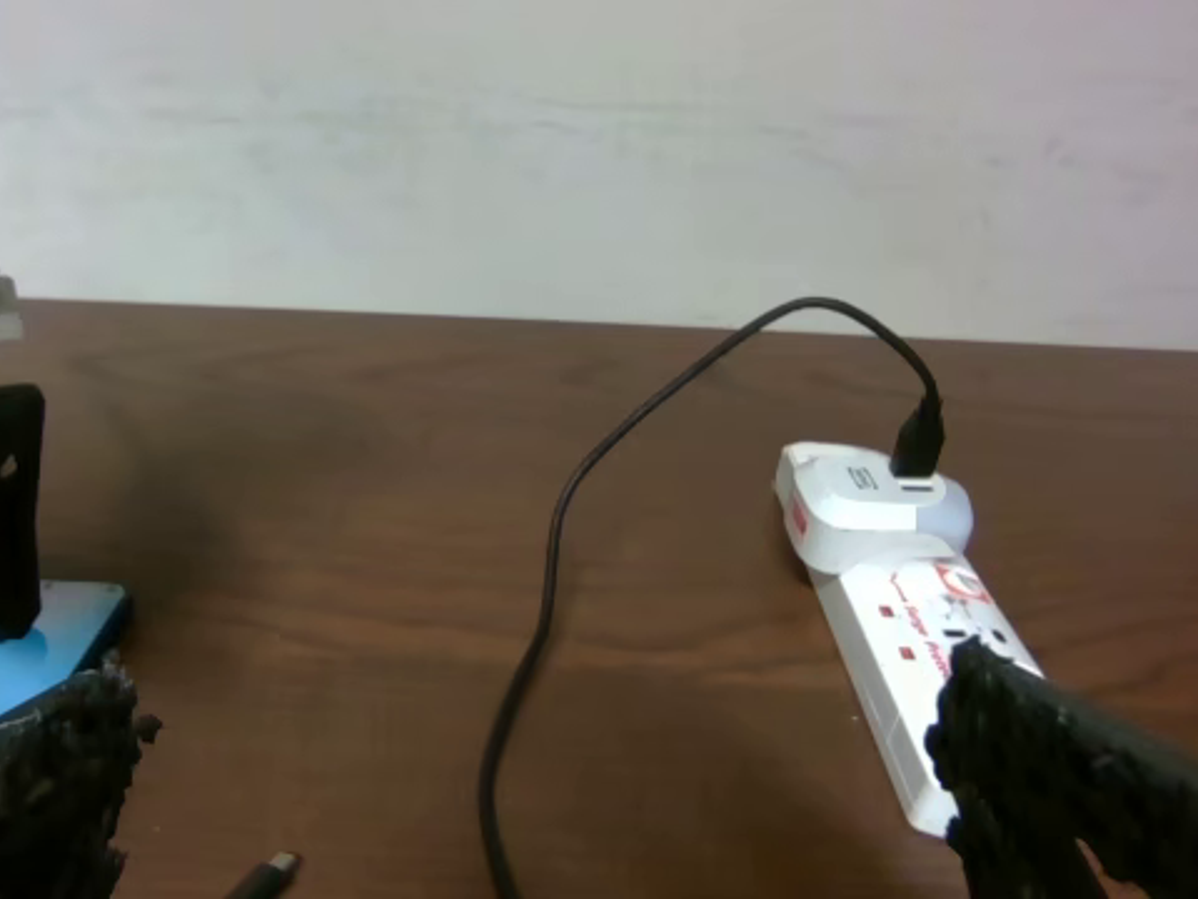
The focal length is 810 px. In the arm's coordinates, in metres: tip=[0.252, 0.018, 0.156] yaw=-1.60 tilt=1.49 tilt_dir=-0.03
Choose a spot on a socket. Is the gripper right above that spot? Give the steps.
Socket: at (907, 623)
Spot straight below the gripper: below the image
Offset right in the image ≈ 0.151 m
Offset up in the image ≈ 0.171 m
Image right, in the arm's axes = (cos(yaw), sin(yaw)) = (cos(-1.60), sin(-1.60)) = (-0.029, -1.000)
Image up, in the arm's axes = (-sin(yaw), cos(yaw)) = (1.000, -0.029)
Move = offset right * image right + offset up * image up = 0.151 * (-0.029, -1.000) + 0.171 * (1.000, -0.029) = (0.167, -0.156) m
Target = tip + move = (0.252, 0.018) + (0.167, -0.156) = (0.419, -0.138) m
Distance to move = sqrt(0.167^2 + (-0.156)^2) = 0.229 m
Lined up (within 0.02 m)? 0.229 >= 0.02, so no
